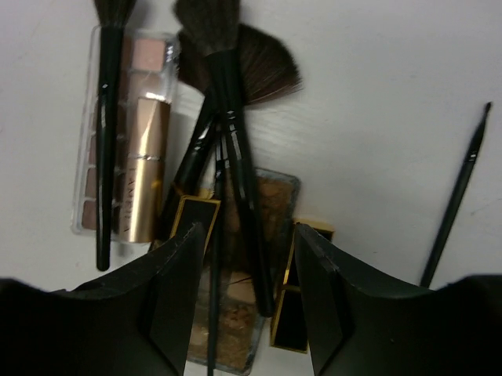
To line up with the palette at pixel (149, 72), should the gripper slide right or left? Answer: left
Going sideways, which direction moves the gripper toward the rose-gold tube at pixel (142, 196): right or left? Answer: left
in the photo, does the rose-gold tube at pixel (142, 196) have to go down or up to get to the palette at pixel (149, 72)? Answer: up
